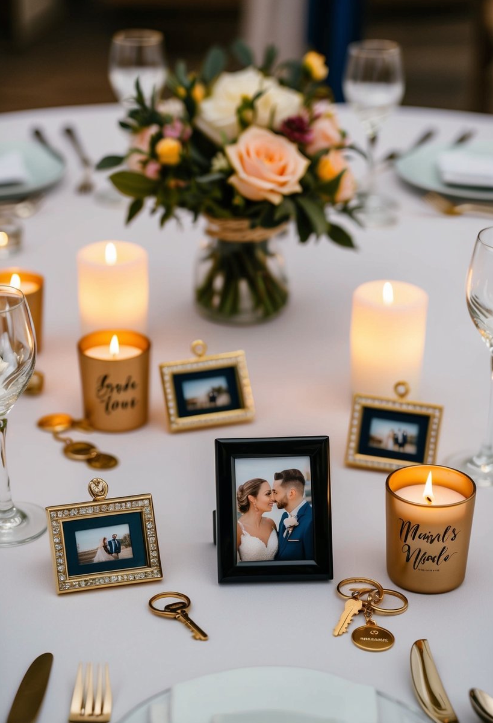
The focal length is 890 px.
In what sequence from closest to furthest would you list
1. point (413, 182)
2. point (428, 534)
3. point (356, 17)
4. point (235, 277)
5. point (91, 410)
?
point (428, 534)
point (91, 410)
point (235, 277)
point (413, 182)
point (356, 17)

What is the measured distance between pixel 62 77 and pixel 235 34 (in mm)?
1380

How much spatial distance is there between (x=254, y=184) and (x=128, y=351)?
264 millimetres

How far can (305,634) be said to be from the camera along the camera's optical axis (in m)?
0.76

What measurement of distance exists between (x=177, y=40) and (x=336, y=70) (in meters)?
2.65

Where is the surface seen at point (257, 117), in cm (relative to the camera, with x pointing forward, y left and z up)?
(119, -2, 33)

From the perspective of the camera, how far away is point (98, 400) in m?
1.06

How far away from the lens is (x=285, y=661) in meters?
0.73

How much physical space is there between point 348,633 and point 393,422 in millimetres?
304

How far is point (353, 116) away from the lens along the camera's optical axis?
213cm

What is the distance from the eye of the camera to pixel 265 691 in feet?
2.18

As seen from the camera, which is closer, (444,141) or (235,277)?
(235,277)

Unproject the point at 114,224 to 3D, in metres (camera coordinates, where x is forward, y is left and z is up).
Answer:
(1.65, 0.25, 0.25)

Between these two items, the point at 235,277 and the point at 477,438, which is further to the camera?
the point at 235,277

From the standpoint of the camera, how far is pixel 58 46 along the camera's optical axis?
5.97 meters

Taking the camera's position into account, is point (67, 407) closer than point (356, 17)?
Yes

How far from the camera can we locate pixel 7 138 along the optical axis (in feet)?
6.36

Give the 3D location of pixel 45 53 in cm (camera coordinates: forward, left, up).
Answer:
(584, 132, 202)

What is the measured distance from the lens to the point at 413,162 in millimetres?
1807

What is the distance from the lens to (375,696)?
25.9 inches

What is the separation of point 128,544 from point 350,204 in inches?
44.1

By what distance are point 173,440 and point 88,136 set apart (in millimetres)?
1133

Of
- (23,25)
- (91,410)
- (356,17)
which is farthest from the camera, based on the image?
(23,25)
